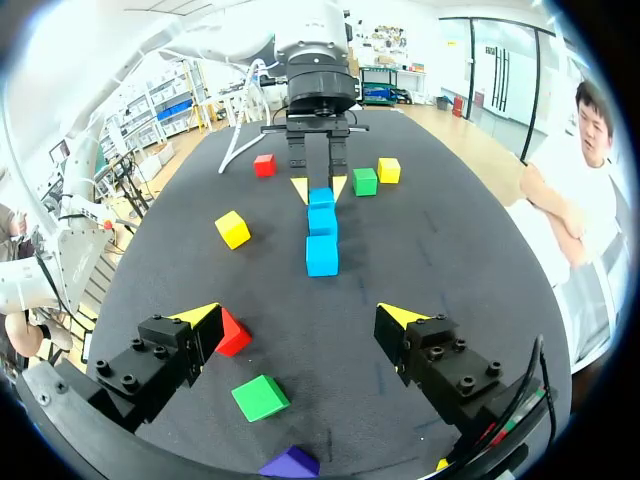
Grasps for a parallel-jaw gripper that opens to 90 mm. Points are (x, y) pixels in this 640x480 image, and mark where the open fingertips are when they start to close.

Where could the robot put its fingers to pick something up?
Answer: [[298, 262], [346, 259]]

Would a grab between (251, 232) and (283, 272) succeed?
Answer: No

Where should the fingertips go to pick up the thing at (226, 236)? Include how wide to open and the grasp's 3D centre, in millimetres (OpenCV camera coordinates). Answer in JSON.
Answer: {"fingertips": [[217, 246], [251, 223]], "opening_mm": 53, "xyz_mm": [-92, 3, 260]}

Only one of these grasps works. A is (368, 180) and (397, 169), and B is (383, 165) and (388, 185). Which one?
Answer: B

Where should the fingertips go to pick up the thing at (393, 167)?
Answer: [[372, 174], [402, 175]]

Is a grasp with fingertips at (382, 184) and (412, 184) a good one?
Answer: No

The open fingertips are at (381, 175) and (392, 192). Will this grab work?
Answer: No

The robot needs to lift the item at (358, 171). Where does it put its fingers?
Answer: [[347, 187], [380, 185]]

